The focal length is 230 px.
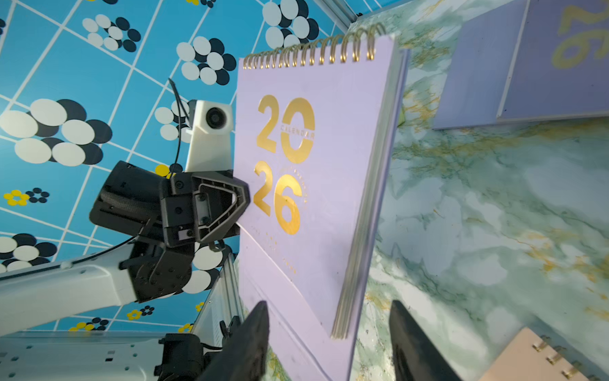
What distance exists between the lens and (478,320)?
0.619 ft

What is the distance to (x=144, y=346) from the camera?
0.408 m

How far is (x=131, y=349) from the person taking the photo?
39.3cm

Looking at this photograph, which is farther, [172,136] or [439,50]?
[172,136]

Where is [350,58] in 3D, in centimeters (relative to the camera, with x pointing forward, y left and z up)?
(10.0, -2.1, 5.5)

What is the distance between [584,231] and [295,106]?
8.93 inches

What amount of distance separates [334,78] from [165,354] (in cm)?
49.9

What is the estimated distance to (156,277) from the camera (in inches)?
11.74

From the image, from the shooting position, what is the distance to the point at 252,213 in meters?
0.200

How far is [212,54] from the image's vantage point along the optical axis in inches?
21.88

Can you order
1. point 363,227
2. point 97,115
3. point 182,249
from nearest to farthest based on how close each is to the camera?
point 363,227 → point 182,249 → point 97,115

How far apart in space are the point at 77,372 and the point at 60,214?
1.203 ft

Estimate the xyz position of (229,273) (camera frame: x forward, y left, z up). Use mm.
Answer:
(681, 210, -221)

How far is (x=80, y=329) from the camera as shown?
0.671 metres

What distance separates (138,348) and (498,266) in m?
0.513

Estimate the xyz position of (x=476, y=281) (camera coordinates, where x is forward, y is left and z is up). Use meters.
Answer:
(0.198, -0.156, -0.077)

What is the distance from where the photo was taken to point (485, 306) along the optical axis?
0.187 m

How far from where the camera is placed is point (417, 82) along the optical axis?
328 mm

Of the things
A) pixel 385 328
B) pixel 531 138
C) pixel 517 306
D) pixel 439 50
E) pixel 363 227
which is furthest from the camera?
pixel 439 50

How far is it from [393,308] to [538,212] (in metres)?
0.186

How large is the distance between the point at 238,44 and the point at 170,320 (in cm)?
78.1

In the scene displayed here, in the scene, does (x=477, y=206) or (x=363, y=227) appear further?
(x=477, y=206)

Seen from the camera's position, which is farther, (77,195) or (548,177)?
(77,195)
